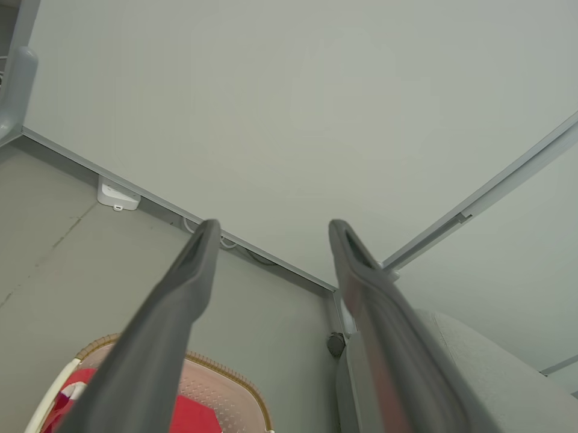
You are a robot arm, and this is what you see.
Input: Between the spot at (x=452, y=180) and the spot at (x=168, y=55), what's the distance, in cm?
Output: 68.0 centimeters.
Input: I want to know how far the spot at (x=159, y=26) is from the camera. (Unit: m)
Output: 0.492 meters.
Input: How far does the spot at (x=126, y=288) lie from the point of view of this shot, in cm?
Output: 59.1 centimeters.
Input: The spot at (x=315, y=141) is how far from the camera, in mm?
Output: 638 millimeters.
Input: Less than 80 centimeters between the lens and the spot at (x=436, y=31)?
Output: Yep.
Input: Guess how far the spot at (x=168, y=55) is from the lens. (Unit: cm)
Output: 52.0 centimeters.
